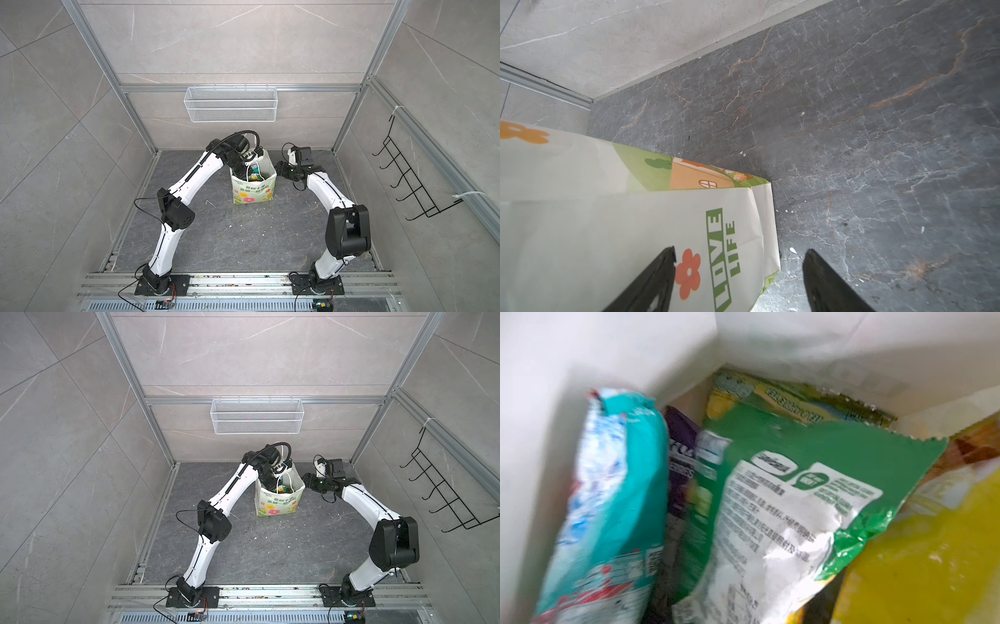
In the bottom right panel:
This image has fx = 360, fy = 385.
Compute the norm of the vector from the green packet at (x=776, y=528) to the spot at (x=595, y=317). 79 millimetres
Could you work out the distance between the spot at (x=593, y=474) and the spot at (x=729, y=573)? 57 millimetres
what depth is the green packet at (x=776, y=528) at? 113 millimetres
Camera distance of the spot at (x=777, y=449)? 138 millimetres
